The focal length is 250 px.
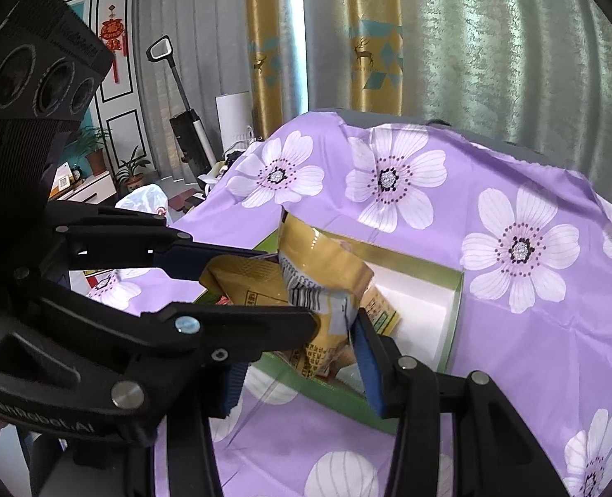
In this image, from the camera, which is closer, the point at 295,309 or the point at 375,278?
the point at 295,309

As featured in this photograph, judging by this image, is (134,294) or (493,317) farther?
(134,294)

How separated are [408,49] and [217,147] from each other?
116.9 cm

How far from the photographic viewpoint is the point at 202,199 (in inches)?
54.99

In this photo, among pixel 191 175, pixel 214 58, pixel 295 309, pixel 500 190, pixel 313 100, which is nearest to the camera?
pixel 295 309

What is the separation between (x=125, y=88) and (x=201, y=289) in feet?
7.695

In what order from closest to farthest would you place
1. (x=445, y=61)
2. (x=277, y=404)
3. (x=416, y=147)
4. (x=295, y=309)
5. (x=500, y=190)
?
(x=295, y=309), (x=277, y=404), (x=500, y=190), (x=416, y=147), (x=445, y=61)

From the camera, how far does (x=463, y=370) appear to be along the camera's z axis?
0.233 m

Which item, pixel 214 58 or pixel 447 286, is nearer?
pixel 447 286

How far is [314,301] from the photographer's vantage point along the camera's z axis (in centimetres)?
9.1

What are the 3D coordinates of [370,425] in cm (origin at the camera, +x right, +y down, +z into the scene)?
(6.4, 17.6, 20.1)

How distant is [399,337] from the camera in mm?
288

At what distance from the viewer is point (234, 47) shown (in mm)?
968

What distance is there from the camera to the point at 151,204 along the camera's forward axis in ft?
2.385

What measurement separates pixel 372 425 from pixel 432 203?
390mm

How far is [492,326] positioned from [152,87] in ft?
7.978

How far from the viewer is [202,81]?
119.5 centimetres

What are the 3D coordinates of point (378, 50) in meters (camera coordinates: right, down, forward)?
(0.255, -0.694, 0.660)

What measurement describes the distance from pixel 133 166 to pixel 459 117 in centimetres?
239.8

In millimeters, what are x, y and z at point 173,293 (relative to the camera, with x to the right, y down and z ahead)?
(-213, 73, 364)

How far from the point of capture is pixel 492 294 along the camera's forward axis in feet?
1.038

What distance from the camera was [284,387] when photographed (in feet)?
0.817

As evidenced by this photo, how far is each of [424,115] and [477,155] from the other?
0.469m
